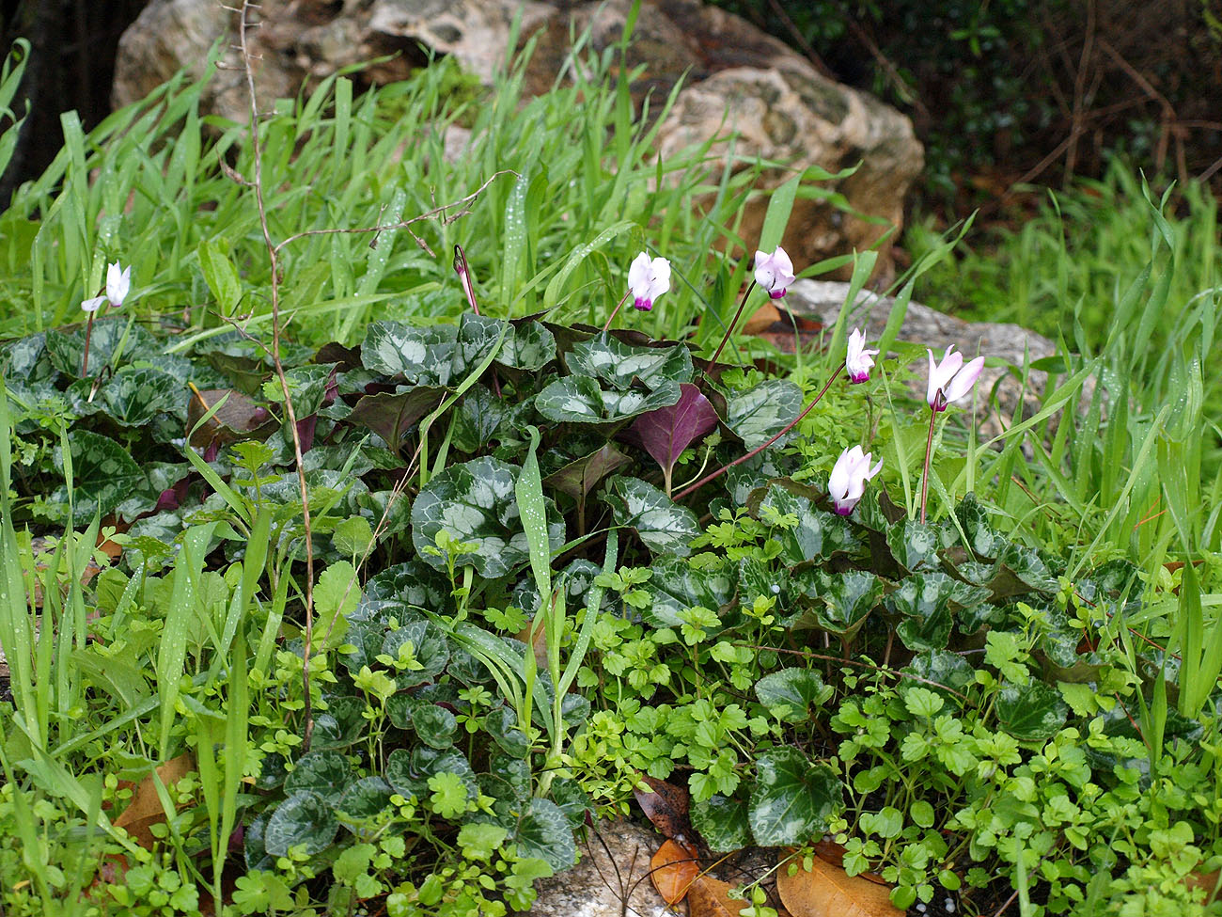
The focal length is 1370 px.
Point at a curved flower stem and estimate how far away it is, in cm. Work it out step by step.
Pixel: (760, 447)
Edge pixels: (676, 501), (842, 367)
Size in pixels = √((842 - 676)² + (501 - 367)²) = 213 px
True size ≈ 12.5 cm
Depth = focal length · true size / size in pixels = 1370 · 12.5 / 213 = 80.4 cm
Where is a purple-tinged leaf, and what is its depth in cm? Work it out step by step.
Pixel: (673, 427)
Edge pixels: (644, 449), (708, 402)
Size in pixels = √((708 - 644)² + (449 - 402)²) = 79 px
True size ≈ 4.5 cm
Depth = focal length · true size / size in pixels = 1370 · 4.5 / 79 = 78.0 cm
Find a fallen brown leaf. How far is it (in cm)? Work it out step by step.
Pixel: (150, 799)
Edge pixels: (130, 834), (187, 752)
Size in pixels = √((187 - 130)² + (834 - 752)²) = 100 px
True size ≈ 4.7 cm
Depth = focal length · true size / size in pixels = 1370 · 4.7 / 100 = 64.4 cm
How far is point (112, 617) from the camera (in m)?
0.71
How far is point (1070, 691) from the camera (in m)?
0.67
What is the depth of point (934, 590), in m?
0.69
